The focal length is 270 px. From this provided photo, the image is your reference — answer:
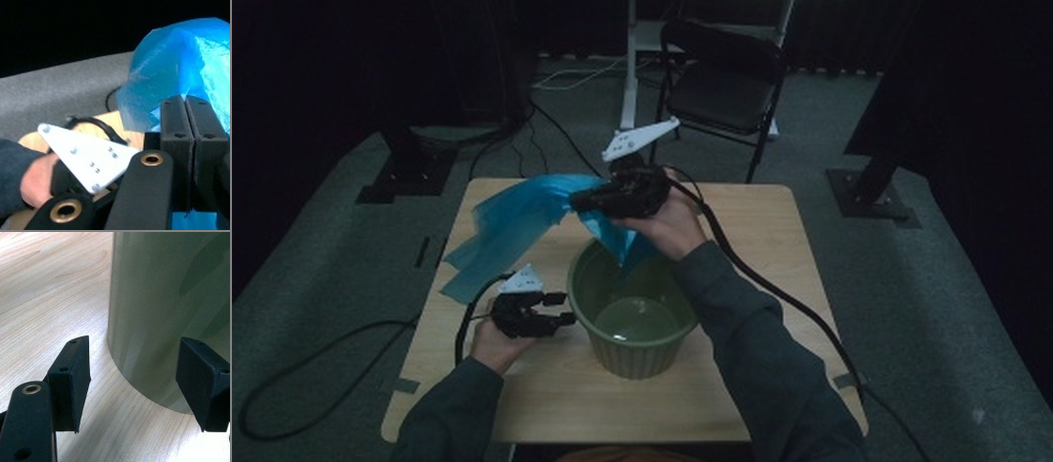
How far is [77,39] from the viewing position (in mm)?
1347

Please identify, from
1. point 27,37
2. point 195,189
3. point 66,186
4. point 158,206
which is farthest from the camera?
point 27,37

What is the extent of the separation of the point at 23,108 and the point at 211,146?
156.9 cm

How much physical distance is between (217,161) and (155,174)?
2.2 centimetres

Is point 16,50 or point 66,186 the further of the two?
point 16,50

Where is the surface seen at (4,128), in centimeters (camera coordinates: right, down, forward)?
(-56.5, 6.8, 147.9)

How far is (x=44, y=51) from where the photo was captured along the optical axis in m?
1.376

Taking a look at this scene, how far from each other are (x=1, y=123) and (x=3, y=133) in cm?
7.2

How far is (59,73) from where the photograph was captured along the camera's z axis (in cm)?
171.0

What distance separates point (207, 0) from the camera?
4.091ft

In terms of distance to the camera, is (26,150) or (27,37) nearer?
(26,150)

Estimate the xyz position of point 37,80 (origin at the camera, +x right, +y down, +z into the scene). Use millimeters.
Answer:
(-465, -210, 1700)

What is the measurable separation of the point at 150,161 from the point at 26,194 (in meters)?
0.290

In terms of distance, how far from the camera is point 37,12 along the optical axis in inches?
47.54

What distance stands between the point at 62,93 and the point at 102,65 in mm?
307

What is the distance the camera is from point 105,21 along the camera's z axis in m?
1.281

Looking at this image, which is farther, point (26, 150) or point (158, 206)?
point (26, 150)

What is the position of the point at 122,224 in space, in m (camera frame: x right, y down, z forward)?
(0.002, 0.021, 0.051)

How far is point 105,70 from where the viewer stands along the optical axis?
5.408 ft

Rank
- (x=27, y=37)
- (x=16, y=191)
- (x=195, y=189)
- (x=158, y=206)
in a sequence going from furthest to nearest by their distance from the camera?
(x=27, y=37) → (x=16, y=191) → (x=195, y=189) → (x=158, y=206)

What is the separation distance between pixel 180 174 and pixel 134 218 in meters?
0.031

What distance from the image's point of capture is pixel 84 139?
23.7 cm

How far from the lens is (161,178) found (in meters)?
0.063
